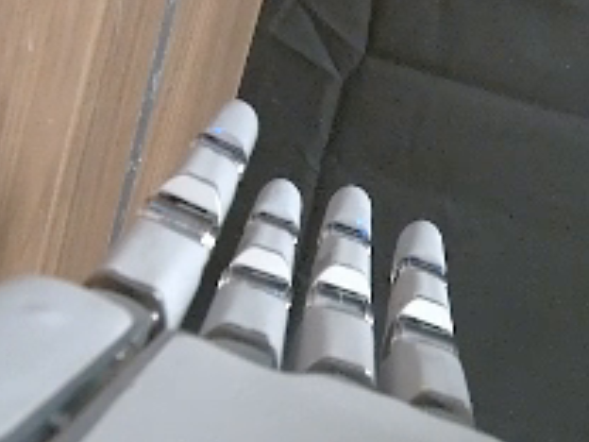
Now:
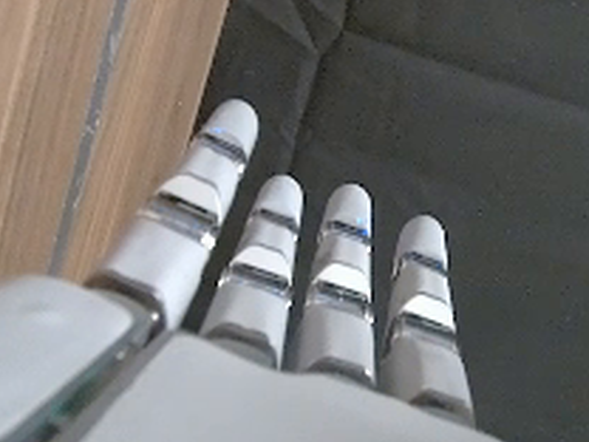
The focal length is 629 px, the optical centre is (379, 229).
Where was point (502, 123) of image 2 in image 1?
[525, 141]
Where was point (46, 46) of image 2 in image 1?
[98, 88]
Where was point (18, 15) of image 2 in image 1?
[76, 60]
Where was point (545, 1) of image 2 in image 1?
[564, 20]
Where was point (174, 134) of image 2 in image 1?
hidden
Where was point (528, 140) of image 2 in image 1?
[550, 157]
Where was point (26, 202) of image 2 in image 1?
[77, 239]
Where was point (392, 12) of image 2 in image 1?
[413, 36]
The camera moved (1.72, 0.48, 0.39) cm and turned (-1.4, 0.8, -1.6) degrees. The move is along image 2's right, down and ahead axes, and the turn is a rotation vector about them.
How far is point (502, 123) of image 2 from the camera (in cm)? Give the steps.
Match in image 1: (525, 141)
Lens distortion: small, but non-square pixels can throw off triangulation
Depth ≈ 63.6 cm
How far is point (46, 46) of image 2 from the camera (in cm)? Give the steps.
Match in image 1: (98, 88)
Lens distortion: small, but non-square pixels can throw off triangulation
Depth ≈ 27.2 cm
